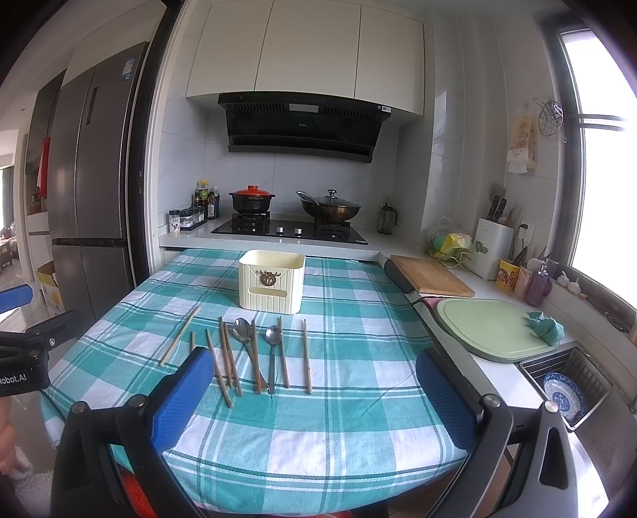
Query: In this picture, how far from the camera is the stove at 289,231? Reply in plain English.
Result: The stove at 289,231 lies at roughly 1.236 m from the camera.
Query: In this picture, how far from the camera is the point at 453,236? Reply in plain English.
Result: The point at 453,236 lies at roughly 0.919 m from the camera.
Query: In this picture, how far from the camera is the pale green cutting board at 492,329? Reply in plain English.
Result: The pale green cutting board at 492,329 lies at roughly 0.474 m from the camera.
